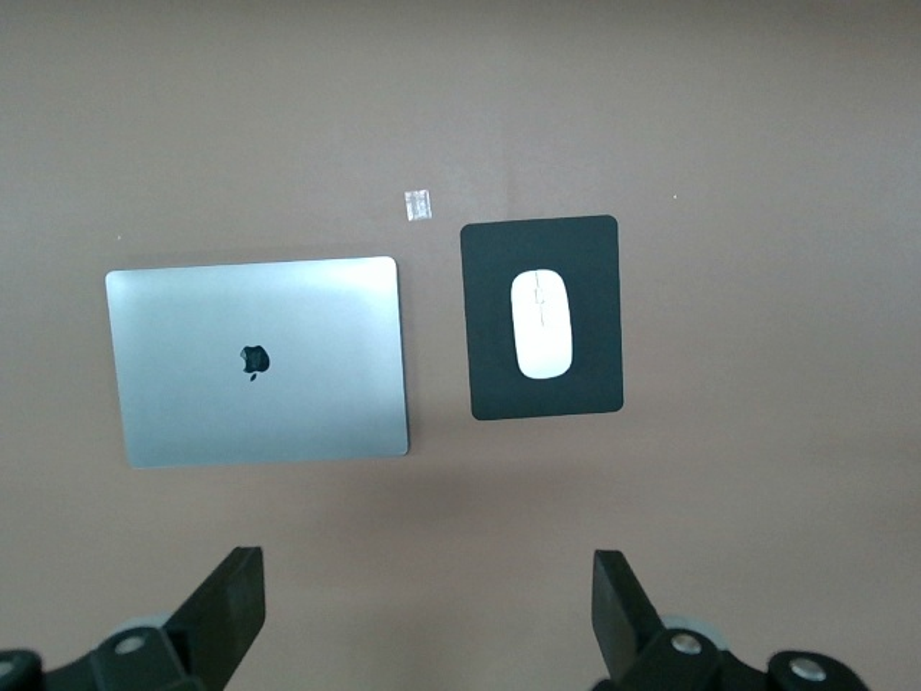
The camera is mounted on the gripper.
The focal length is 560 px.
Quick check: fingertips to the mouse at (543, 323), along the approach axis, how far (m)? ~0.416 metres
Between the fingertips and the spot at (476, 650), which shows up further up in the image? the fingertips
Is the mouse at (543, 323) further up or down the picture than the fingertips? up
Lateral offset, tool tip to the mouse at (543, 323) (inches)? right by 3.5 inches
